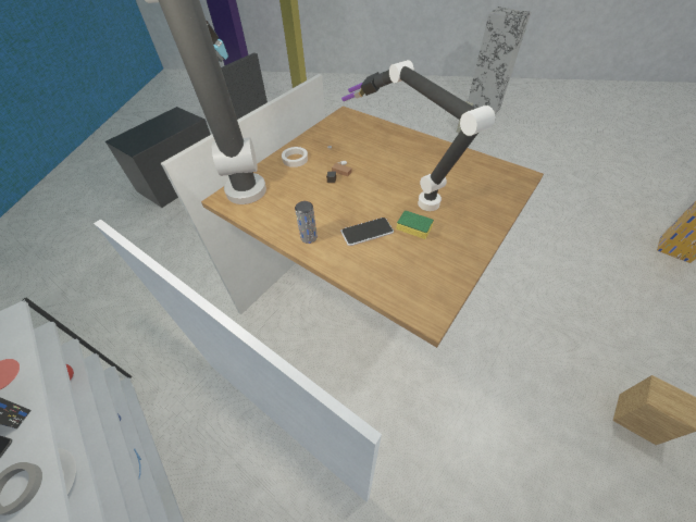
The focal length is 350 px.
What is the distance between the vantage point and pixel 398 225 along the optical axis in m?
1.086

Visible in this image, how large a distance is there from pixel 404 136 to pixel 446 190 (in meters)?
0.374

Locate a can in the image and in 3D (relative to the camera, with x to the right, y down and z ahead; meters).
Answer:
[306, 222], at (-0.121, -0.112, 1.001)

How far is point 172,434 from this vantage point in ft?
5.104

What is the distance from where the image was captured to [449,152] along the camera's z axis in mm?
950

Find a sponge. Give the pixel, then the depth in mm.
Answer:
(414, 224), 1070 mm

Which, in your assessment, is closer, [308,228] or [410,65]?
[308,228]

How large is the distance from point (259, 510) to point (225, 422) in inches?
15.28

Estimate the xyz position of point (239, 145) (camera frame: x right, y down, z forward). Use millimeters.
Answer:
(-333, -356, 1065)

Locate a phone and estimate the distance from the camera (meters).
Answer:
(367, 231), 1.093 meters

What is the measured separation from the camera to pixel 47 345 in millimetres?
1227

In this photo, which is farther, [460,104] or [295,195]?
[295,195]

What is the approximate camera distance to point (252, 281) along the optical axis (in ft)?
6.195

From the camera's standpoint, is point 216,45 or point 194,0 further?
point 216,45

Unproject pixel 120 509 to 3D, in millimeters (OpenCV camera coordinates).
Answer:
(-677, 739, 1030)

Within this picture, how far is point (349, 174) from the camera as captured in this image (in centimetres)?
129.2

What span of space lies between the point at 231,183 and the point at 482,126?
81.0 centimetres

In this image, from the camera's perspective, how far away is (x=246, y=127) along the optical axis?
138.8 centimetres

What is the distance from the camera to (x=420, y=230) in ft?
3.462

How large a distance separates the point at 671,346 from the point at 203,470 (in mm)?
2311
